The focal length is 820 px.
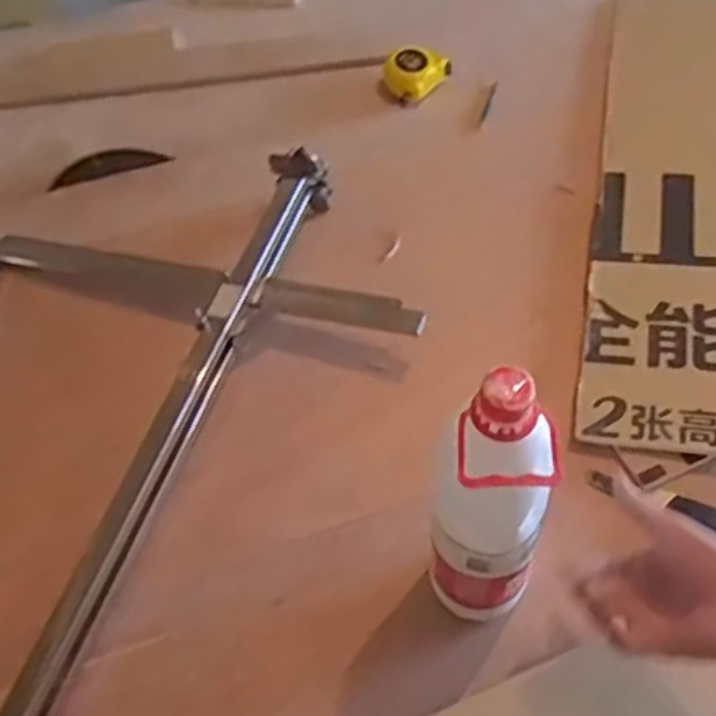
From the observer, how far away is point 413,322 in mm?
802

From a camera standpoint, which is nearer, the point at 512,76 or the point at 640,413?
the point at 640,413

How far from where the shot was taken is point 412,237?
0.997 m

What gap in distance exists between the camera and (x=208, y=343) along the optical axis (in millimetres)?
830

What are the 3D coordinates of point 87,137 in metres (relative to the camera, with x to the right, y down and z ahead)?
(-0.341, -0.279, 1.096)

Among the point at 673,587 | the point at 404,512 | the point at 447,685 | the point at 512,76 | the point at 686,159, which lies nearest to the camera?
the point at 673,587

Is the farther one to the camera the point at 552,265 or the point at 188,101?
the point at 188,101

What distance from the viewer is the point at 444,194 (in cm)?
99.9

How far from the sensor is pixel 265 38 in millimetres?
1132

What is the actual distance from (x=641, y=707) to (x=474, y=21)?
1087 mm

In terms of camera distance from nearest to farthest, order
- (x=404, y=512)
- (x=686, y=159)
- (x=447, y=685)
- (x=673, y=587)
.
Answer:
(x=673, y=587) < (x=447, y=685) < (x=404, y=512) < (x=686, y=159)

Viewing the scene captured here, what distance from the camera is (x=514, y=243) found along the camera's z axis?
3.145 ft

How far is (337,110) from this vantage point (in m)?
1.084

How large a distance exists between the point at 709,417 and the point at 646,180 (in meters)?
0.323

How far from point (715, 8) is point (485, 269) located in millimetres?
463

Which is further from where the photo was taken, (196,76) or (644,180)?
(196,76)

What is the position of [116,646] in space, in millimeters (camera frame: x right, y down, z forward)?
(-202, 243, 699)

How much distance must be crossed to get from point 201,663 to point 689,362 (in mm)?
539

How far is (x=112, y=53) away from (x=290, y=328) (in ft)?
1.694

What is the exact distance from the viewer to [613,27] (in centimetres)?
107.6

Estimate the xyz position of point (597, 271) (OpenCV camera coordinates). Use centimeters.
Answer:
(26.0, -9.5, 87.4)

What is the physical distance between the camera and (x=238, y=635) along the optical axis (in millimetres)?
709

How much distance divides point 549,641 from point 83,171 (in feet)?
2.460
